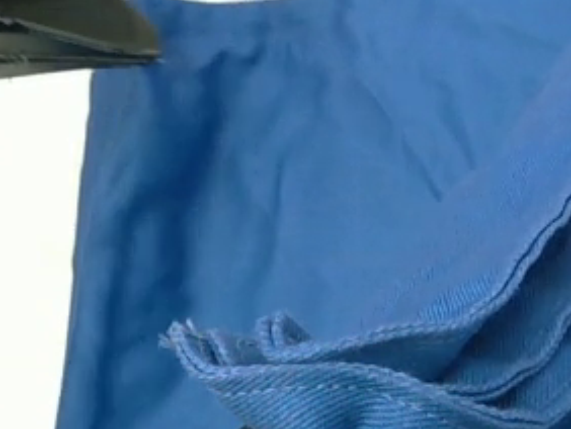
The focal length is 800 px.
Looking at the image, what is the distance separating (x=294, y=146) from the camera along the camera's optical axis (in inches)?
13.69

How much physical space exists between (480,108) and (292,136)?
8.4 cm

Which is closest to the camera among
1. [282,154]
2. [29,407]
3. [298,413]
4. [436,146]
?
[298,413]

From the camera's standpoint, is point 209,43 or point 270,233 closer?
point 270,233

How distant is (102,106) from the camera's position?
0.416m

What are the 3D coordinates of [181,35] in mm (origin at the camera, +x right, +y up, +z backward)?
(-50, 87, -401)

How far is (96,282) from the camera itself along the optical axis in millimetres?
380

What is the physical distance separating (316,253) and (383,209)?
33mm

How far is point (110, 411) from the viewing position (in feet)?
1.163

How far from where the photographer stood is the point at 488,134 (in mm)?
304

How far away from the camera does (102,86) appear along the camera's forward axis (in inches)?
16.54

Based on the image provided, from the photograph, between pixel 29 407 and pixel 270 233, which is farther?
pixel 29 407

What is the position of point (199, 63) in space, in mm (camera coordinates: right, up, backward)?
(-40, 71, -389)

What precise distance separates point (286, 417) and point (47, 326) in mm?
328

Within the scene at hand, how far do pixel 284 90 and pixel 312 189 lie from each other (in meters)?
0.051

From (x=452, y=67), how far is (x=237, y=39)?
0.361 ft

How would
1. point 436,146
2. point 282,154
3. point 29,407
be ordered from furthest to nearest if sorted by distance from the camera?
point 29,407 > point 282,154 > point 436,146

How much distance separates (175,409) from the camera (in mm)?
338

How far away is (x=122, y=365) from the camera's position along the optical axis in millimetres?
359

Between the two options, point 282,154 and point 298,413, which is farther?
point 282,154

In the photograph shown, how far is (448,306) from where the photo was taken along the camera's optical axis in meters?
0.114

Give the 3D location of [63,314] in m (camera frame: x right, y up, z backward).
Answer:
(-0.106, -0.049, -0.393)

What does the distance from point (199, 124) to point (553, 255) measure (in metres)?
0.266
